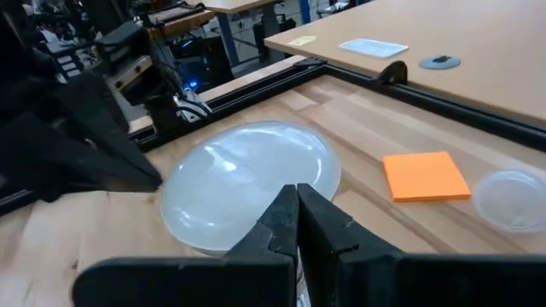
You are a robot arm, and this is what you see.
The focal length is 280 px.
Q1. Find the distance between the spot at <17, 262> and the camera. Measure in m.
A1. 0.358m

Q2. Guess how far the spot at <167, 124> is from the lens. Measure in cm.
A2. 53.0cm

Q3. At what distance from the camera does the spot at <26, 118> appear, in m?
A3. 0.145m

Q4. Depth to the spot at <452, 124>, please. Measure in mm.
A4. 399mm

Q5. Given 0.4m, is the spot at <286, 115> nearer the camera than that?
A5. nope

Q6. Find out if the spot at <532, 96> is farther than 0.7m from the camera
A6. nope

